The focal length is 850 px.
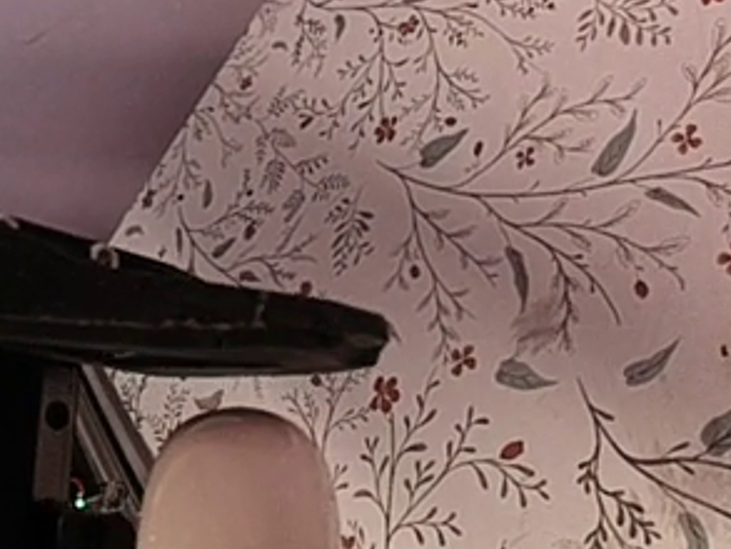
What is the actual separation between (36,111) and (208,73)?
0.160 meters

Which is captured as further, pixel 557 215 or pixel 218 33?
pixel 218 33

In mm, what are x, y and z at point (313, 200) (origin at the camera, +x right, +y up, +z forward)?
(-32, 45, 514)

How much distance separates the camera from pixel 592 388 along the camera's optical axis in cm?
33.8

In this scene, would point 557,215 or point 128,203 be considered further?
point 128,203

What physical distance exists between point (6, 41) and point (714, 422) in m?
0.593

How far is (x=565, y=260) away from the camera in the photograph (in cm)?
37.2

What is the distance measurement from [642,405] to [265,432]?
0.847 ft

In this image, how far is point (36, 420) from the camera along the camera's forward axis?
148 mm

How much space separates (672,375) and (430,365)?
0.123 metres

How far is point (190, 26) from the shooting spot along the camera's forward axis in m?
0.714

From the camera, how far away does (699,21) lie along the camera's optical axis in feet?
1.199

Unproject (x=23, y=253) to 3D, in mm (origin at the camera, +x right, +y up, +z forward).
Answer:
(-48, 2, 112)

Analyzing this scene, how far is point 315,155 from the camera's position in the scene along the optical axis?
1.738ft

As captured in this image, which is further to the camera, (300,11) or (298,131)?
(300,11)

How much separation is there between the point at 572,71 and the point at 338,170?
16.1 centimetres

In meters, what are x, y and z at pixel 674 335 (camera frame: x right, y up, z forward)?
(0.122, -0.025, 0.322)

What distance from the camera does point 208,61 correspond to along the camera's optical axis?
0.736 m

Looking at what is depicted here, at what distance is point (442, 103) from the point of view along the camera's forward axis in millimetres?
469

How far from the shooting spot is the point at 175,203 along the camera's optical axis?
629 millimetres

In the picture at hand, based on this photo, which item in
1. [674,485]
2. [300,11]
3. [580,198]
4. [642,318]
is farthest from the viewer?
[300,11]

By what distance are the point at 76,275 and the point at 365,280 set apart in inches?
13.66

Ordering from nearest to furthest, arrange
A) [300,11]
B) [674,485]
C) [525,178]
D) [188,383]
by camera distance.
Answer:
[674,485] < [525,178] < [188,383] < [300,11]
